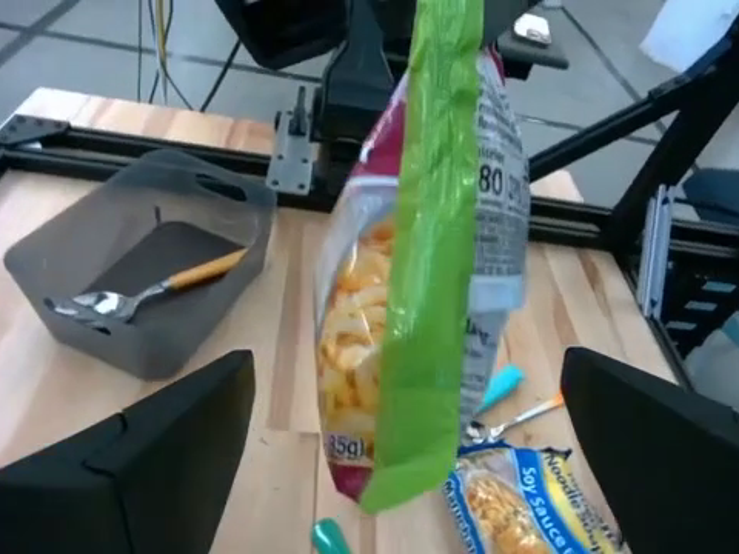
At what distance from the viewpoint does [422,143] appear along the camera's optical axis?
0.321 feet

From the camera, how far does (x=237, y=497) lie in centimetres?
35.0

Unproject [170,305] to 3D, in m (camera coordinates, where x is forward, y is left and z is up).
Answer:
(0.451, 0.181, -0.026)

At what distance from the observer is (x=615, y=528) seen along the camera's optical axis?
15.01 inches

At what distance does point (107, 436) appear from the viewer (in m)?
0.07

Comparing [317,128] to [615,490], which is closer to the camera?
[615,490]

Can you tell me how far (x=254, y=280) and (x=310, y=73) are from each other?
2.45 metres

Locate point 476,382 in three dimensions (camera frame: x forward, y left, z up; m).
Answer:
(0.115, -0.025, -0.024)

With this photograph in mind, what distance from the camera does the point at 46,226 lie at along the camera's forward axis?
1.266ft

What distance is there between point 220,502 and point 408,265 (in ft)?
0.18

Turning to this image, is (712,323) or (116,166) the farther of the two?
(712,323)

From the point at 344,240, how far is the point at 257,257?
39.6cm

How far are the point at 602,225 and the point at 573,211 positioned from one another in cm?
4.1

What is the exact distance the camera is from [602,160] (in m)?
2.52

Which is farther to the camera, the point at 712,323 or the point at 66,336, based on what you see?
the point at 712,323

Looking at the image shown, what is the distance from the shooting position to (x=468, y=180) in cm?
9.9

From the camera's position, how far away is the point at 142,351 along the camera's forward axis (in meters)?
0.37

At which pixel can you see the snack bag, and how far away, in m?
(411, 263), 0.094 m
